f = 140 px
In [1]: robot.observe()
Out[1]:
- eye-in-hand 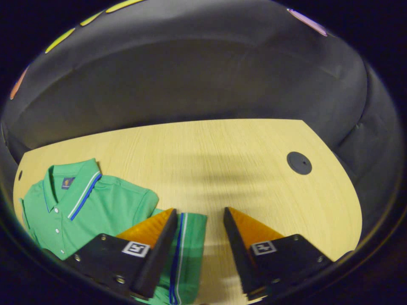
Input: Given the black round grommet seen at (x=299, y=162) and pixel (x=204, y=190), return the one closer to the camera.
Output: Pixel (x=204, y=190)
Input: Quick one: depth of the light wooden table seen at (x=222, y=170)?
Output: 7.5 inches
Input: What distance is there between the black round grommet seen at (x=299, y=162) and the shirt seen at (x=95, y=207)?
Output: 13.2 inches
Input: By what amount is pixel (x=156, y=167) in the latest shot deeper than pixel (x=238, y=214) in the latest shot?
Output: 3.0 inches
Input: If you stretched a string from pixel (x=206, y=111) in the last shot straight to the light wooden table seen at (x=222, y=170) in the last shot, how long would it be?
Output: 5.8 inches
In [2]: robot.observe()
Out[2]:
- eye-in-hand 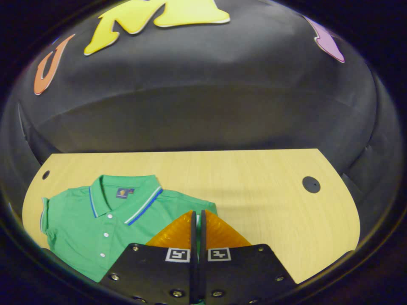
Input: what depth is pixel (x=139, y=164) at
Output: 12.4 inches
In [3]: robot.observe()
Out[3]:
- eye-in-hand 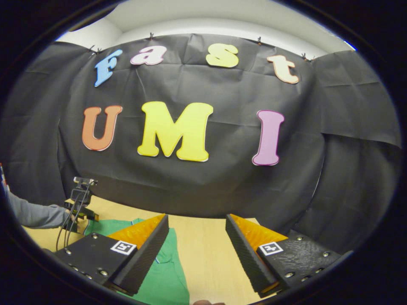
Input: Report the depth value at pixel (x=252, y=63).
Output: 24.4 inches
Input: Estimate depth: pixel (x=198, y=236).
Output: 18.7 inches
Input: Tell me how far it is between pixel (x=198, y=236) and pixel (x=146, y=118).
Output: 26.4 inches
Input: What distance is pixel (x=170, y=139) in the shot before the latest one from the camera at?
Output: 13.2 inches
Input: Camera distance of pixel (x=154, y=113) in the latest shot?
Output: 24.1 inches
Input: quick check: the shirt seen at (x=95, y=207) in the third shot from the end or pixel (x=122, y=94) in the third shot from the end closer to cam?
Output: The shirt seen at (x=95, y=207) in the third shot from the end
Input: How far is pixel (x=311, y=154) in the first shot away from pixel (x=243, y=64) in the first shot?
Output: 9.1 inches
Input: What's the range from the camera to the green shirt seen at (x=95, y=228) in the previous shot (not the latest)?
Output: 6.0 inches
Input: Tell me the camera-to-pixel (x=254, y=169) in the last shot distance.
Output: 24.9 inches
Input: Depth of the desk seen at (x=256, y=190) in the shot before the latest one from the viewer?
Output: 9.4 inches
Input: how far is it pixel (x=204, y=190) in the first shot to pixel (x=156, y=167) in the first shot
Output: 3.2 inches
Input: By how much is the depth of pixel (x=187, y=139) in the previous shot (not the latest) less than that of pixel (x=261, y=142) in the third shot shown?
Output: 11.2 inches
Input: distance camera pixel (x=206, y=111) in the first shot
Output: 10.5 inches
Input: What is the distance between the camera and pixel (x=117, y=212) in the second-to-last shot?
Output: 7.6 inches
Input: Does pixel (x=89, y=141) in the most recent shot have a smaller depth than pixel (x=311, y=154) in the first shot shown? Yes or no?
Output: No
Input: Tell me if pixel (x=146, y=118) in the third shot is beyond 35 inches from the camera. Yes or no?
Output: No
